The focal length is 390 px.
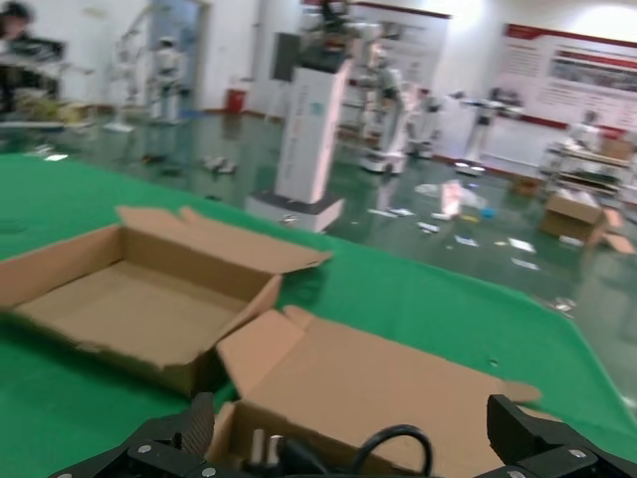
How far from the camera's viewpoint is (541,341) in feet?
1.912

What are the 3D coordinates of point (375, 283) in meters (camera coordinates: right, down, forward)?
(0.091, 0.070, 0.650)

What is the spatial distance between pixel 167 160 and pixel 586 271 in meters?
4.164

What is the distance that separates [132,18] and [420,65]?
4.119 m

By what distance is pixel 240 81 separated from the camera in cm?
639.9

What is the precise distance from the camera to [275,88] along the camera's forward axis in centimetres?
646.2

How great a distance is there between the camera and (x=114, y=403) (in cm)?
33.2

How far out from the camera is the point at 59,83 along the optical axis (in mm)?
3997

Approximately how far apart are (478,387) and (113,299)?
436 mm

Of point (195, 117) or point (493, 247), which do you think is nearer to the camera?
point (493, 247)

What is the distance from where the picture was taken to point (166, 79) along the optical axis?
5357mm

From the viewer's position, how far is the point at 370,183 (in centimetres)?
485.9

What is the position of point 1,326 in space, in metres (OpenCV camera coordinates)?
(-0.323, 0.086, 0.390)

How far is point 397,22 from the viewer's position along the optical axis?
6.036 metres

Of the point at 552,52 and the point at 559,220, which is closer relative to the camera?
the point at 559,220

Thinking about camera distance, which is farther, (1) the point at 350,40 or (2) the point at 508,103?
(2) the point at 508,103

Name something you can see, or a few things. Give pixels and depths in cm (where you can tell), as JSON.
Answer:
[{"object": "wide tray", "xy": [130, 299], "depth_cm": 47.5}, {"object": "box lid", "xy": [399, 379], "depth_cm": 40.4}, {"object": "plug", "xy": [400, 431]}]

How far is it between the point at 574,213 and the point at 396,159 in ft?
7.818
